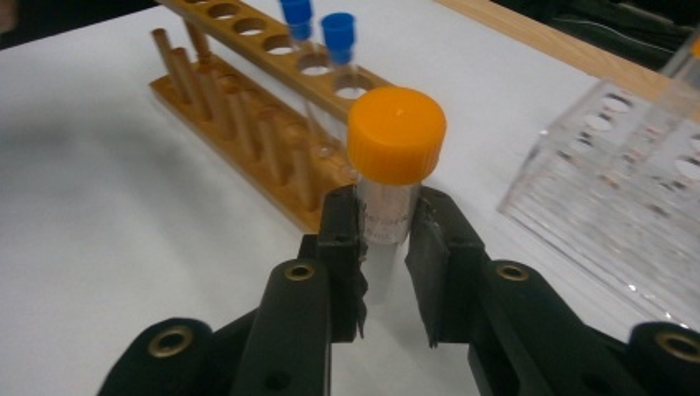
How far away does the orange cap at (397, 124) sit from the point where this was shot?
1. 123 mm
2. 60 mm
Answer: 2
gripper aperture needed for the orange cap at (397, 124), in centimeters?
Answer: 1.6 cm
